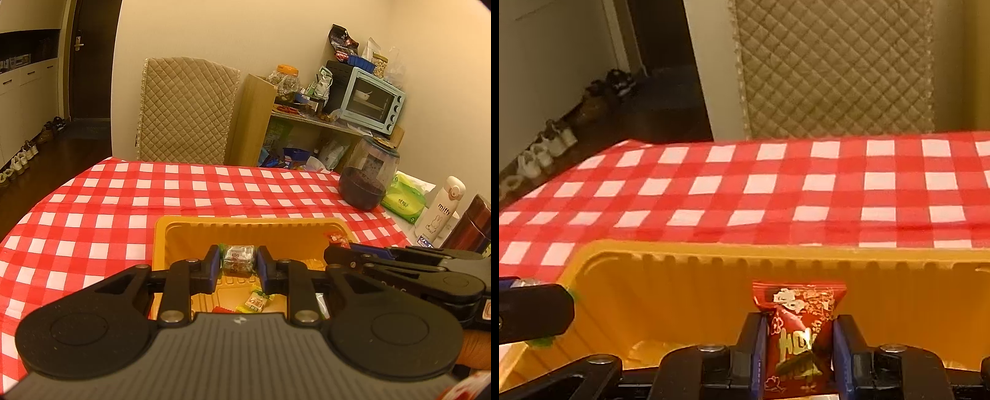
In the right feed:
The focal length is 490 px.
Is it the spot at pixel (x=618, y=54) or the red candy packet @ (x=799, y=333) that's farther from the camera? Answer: The spot at pixel (x=618, y=54)
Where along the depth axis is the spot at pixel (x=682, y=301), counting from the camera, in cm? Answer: 30.3 cm
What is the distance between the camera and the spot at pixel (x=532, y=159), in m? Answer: 2.270 m
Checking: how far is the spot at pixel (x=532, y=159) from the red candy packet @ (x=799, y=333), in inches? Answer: 94.1 in
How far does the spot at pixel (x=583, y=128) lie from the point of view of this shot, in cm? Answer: 265.5 cm
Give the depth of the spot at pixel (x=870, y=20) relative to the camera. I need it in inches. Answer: 37.4 in
